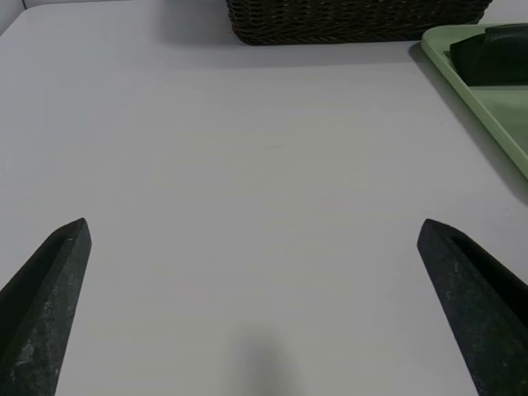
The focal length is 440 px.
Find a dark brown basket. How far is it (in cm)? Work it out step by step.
Position in the image: (269, 21)
Endpoints: (231, 22), (475, 22)
Span in the image = 475 − 231 = 244 px
Real span ≈ 23.0 cm
Depth = focal length × real span / span in the image = 440 × 23.0 / 244 = 41.5 cm
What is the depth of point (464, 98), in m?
0.333
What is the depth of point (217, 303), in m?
0.222
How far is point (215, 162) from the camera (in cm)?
30.2
